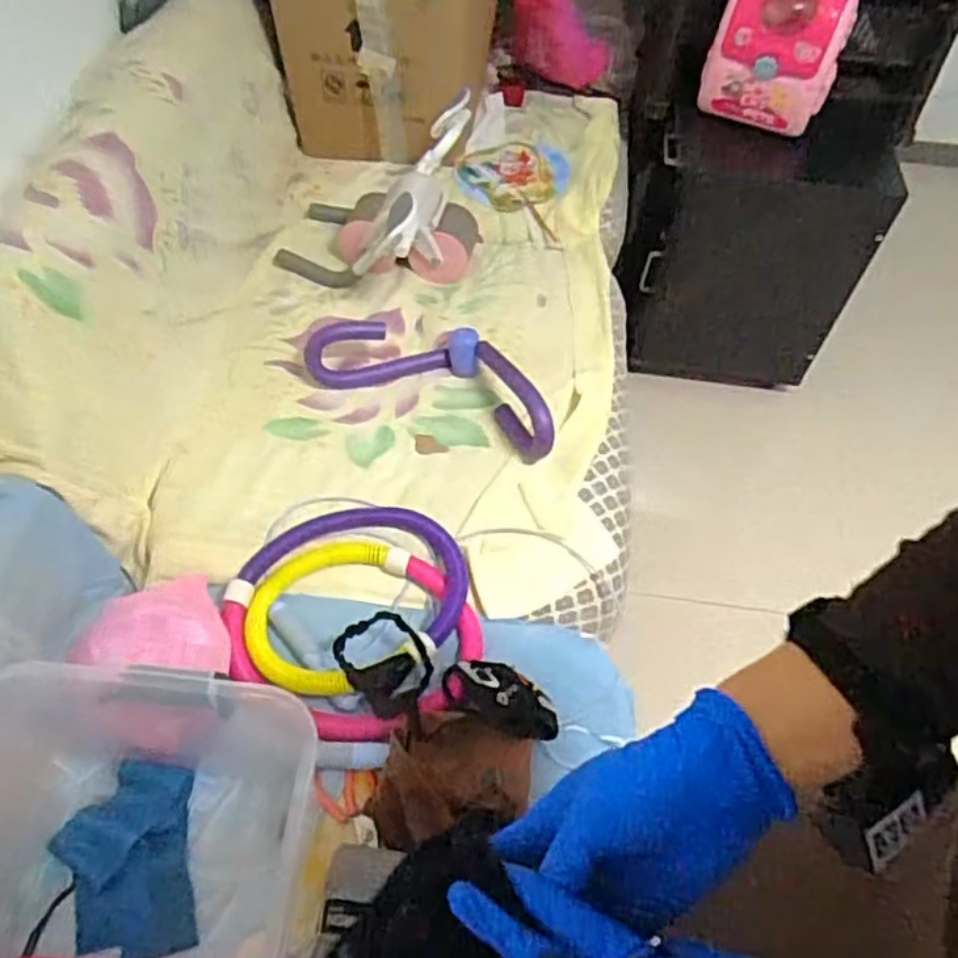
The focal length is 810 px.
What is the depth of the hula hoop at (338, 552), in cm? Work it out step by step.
Opposite edges: (222, 621), (480, 621)
Physical span ≈ 32.5 cm
Apparent span = 480 - 222 = 258 px
Distance from the camera = focal length × physical span / apparent span = 810 × 32.5 / 258 = 102.0 cm
